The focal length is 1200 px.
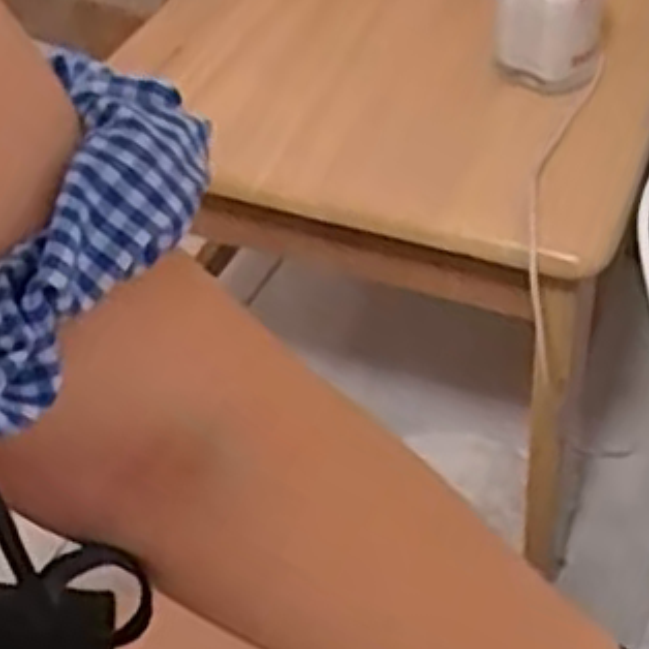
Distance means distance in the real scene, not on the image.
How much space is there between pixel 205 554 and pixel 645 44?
2.617 feet

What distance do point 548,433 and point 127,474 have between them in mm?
536

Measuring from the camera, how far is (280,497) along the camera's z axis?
0.31m

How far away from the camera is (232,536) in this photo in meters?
0.32

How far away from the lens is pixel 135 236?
0.920 ft

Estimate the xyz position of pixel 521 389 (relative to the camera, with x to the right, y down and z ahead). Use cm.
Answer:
(16.4, 5.4, 98.5)

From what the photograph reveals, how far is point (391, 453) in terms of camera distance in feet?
1.09

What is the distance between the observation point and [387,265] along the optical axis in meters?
0.81

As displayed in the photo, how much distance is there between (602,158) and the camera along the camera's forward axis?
1.10 metres

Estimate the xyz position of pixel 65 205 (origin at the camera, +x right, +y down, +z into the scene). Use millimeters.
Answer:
(-57, -26, 273)

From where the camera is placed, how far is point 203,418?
307mm

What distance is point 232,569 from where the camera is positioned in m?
0.32

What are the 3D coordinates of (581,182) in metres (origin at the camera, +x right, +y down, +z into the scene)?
(0.245, -0.135, 1.126)

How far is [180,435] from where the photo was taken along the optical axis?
309mm

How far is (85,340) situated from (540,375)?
0.54 metres
